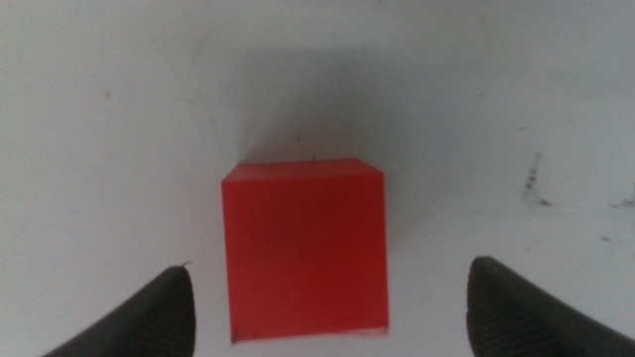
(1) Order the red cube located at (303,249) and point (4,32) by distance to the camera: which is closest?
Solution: Going with the red cube located at (303,249).
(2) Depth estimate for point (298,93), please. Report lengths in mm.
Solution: Point (298,93) sits about 172 mm away.
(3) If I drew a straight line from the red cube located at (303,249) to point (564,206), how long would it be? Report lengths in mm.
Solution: They're about 118 mm apart.
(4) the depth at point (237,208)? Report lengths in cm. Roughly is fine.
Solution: It's 13 cm away.
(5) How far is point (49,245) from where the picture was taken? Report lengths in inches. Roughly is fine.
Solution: The camera is 7 in from point (49,245).
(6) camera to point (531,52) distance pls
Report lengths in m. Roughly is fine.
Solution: 0.18 m, roughly.
